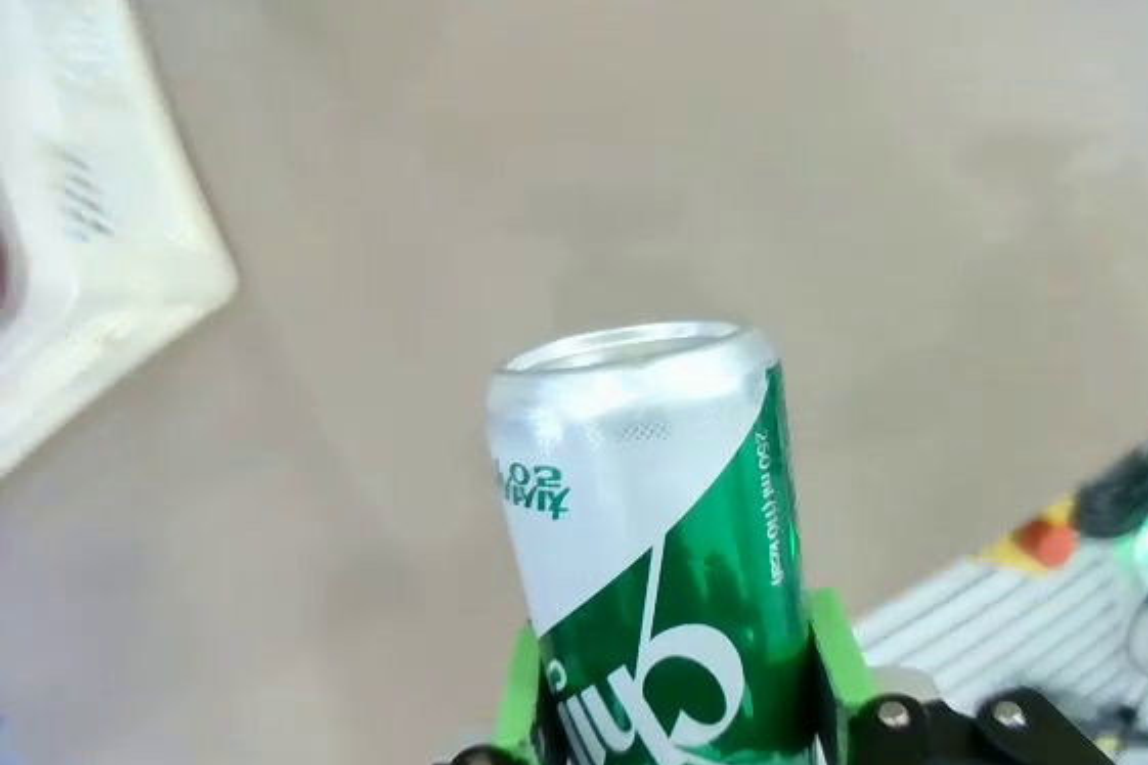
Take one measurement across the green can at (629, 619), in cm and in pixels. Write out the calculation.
Physical size ≈ 4.4 cm
Edges: (535, 629), (801, 601)
Size in pixels = √((801 − 535)² + (629 − 601)²) = 267 px
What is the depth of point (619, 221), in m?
0.393
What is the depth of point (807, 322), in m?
0.422
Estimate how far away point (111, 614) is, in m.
0.385
